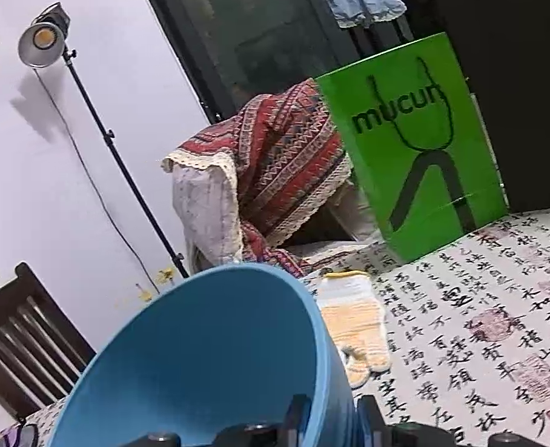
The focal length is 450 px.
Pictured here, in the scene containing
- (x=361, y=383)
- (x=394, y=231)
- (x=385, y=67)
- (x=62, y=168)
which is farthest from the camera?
(x=62, y=168)

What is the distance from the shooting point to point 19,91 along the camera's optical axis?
1.60m

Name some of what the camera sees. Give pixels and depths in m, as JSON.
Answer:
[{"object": "knitted glove", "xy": [356, 329], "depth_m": 0.476}]

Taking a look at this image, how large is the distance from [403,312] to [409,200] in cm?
15.9

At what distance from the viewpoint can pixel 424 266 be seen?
0.56 meters

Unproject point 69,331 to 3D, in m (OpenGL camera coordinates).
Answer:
(-0.610, -0.289, -1.196)

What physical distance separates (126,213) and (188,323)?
1.69 meters

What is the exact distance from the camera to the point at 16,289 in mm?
1097

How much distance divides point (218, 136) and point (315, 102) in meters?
0.27

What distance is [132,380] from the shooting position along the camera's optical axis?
0.20m

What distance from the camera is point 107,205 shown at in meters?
1.95

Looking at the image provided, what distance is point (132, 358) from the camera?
7.78 inches

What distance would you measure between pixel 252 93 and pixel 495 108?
1.59 m

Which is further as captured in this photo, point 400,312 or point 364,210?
point 364,210

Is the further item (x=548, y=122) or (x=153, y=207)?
(x=153, y=207)

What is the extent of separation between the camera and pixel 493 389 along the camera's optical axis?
321 mm

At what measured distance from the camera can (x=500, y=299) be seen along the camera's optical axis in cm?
42.5

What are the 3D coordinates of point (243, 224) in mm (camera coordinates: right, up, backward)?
(-78, -2, -1112)
